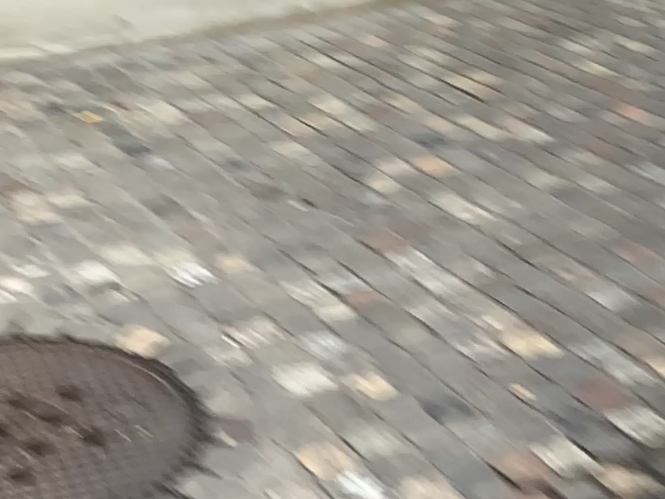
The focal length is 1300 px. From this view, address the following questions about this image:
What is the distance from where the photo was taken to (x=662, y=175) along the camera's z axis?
3.69m

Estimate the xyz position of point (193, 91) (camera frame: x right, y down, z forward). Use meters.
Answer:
(-0.44, -0.50, 4.17)

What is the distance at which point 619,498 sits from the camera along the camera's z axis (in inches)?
88.8

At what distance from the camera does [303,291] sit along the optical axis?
9.60 feet

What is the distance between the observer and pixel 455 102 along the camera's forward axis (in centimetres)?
420

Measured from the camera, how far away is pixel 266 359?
265cm

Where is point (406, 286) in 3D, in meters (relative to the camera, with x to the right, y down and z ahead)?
(0.17, 0.08, 2.98)

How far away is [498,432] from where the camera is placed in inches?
95.9

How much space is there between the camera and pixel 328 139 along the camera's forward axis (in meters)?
3.84

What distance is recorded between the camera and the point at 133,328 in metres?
2.74

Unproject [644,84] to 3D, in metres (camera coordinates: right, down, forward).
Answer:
(1.02, -0.53, 4.45)

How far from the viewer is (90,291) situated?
9.46 feet
